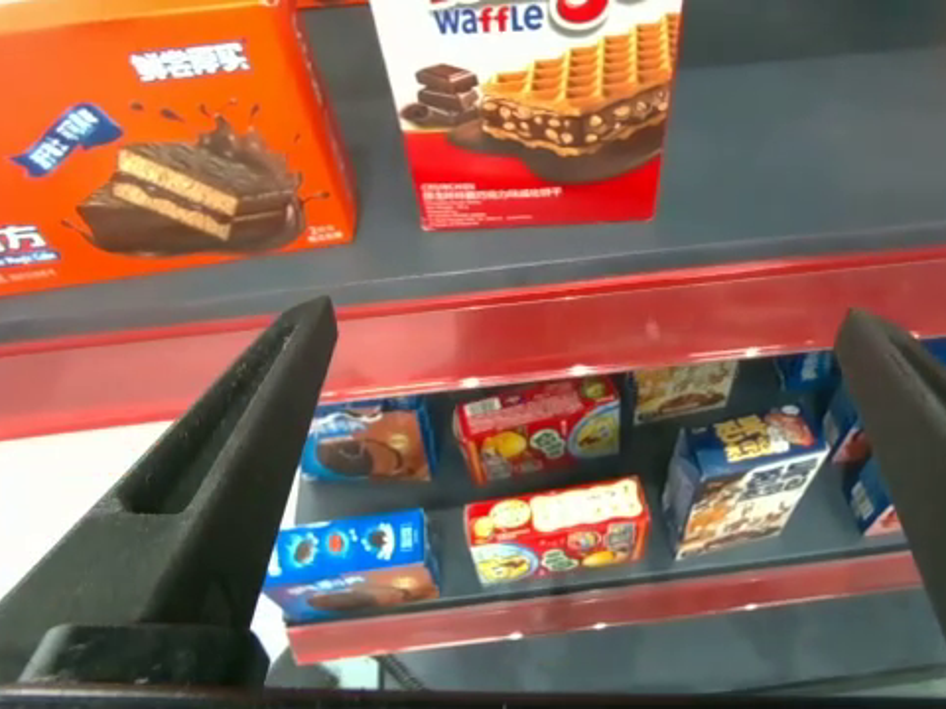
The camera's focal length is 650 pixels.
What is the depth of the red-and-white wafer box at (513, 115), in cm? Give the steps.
Actual size ≈ 9.3 cm
Edges: (401, 115), (667, 115)
Apparent size = 667 − 401 = 266 px
Distance from the camera = focal length × actual size ÷ apparent size = 650 × 9.3 ÷ 266 = 22.7 cm
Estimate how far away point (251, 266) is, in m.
0.258
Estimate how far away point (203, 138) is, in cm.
22.0
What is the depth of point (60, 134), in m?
0.211
